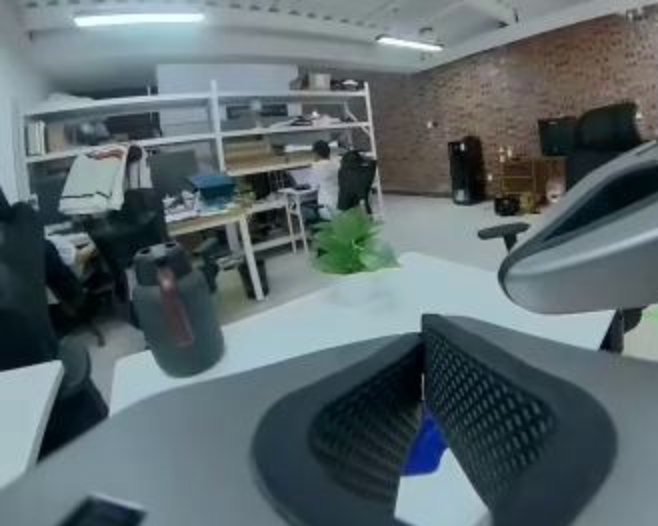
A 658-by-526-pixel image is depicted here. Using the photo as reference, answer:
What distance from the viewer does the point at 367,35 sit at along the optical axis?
3353 millimetres

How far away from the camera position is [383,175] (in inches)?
241.98

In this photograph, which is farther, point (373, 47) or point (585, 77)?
point (373, 47)

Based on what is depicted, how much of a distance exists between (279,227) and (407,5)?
10.826ft

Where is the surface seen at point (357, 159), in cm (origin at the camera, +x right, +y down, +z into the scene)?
(21.8, -89.0, 251.8)

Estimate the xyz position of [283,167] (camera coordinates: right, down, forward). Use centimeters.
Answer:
(-54.0, -103.0, 330.5)

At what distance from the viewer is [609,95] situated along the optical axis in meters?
2.13

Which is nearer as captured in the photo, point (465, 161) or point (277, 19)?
point (277, 19)

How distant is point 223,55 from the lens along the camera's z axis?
3088mm

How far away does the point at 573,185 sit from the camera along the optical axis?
948 mm

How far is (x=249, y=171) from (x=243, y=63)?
1666 millimetres

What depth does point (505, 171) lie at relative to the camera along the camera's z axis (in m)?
3.64

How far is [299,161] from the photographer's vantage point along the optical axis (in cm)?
335.7

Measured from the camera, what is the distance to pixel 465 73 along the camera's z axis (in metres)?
3.71

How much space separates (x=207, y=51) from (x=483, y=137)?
3996 mm

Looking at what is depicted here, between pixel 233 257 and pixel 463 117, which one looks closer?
pixel 233 257

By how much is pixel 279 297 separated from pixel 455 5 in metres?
3.78
